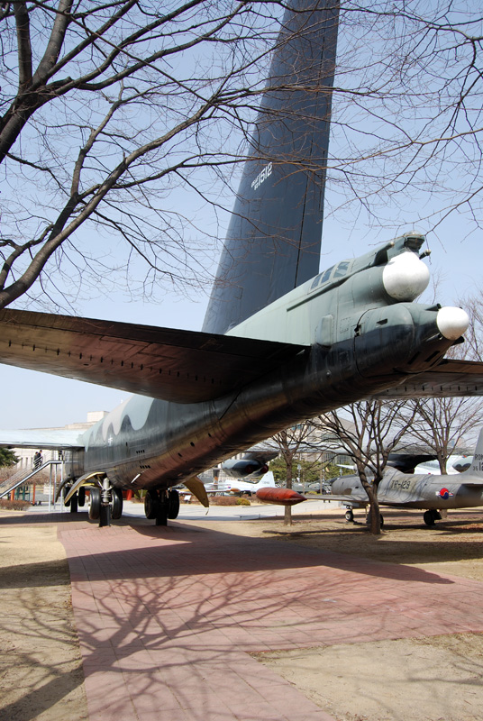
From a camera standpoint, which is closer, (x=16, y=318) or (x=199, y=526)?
(x=16, y=318)

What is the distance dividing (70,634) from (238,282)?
6.38 m

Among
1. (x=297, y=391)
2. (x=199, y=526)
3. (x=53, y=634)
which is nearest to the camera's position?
(x=53, y=634)

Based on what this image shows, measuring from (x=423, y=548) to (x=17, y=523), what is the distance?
14749 mm

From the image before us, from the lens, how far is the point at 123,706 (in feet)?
12.1

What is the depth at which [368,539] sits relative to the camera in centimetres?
1478

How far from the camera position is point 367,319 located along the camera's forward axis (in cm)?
638

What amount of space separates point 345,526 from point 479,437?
210 inches

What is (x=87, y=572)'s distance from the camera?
9047 mm

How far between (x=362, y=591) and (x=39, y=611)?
3.99 metres

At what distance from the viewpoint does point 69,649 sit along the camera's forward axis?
16.7 ft

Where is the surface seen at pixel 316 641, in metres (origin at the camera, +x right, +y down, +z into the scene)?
(0.68, 2.53, 5.16)

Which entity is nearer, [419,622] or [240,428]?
[419,622]

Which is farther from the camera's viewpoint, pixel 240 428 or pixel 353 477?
pixel 353 477

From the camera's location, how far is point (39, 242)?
16.0 ft

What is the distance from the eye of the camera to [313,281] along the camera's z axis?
7.49 metres

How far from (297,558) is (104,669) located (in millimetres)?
6605

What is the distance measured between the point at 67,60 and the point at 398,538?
1411 cm

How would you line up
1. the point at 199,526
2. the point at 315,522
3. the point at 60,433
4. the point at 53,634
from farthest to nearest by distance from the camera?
the point at 60,433
the point at 315,522
the point at 199,526
the point at 53,634

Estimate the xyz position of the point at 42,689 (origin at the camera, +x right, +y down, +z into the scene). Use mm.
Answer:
(-1433, 2375, 4121)

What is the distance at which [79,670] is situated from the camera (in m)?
4.50

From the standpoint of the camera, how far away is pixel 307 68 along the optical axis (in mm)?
4219

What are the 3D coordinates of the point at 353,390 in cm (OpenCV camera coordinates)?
(135, 36, 688)
